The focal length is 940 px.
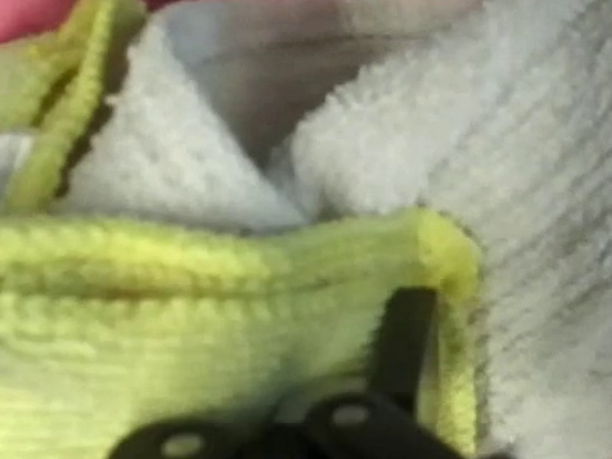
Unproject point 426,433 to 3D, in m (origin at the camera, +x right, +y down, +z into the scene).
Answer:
(0.014, 0.023, 0.108)

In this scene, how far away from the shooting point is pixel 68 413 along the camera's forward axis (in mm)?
130

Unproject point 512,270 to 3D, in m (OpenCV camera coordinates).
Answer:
(0.032, 0.007, 0.144)

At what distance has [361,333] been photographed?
0.144 meters

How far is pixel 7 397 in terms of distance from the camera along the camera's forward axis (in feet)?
0.425

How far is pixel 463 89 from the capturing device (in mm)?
138

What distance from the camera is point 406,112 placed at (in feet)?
0.457

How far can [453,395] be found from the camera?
14.8 centimetres

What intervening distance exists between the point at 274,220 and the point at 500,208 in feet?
0.110

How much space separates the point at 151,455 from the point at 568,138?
2.83 inches

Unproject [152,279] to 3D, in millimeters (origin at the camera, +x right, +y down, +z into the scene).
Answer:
(-19, 6, 131)

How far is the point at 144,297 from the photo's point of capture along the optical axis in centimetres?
13.1

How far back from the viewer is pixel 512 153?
138mm

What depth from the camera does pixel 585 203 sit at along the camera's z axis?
0.139m

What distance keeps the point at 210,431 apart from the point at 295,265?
0.092ft
